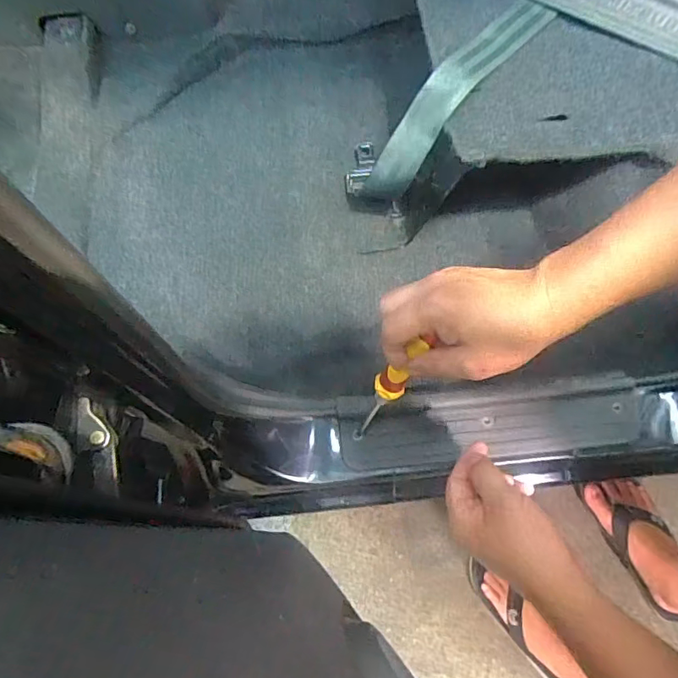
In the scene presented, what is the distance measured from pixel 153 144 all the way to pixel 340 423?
1.574ft

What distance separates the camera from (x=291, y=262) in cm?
65.4

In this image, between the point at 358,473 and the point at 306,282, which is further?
the point at 306,282

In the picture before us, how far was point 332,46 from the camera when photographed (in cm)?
77.9

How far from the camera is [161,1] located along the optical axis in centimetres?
71.8

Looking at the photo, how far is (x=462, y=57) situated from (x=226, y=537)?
53.4cm

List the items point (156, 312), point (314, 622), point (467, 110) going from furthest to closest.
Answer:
point (156, 312), point (467, 110), point (314, 622)

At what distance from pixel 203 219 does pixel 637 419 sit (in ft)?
1.923

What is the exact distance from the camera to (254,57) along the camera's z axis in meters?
0.765

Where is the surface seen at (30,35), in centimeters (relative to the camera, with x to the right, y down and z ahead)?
(-43.5, -42.9, 71.9)

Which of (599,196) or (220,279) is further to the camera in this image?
(220,279)

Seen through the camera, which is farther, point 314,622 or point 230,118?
point 230,118

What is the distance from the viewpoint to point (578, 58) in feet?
1.815

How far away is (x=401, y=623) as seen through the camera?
907 millimetres

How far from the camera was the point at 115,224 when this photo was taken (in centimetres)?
67.8

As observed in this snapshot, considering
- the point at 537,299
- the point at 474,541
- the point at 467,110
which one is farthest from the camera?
the point at 467,110

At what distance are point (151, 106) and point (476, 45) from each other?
45.4cm

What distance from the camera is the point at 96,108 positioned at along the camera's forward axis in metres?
0.714

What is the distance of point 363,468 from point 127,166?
1.710 feet

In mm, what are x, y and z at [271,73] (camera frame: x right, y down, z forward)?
(-101, -399, 766)

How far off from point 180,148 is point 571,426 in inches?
24.76

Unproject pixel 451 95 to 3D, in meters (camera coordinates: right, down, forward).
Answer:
(0.121, -0.261, 0.546)

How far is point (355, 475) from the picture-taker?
0.565m
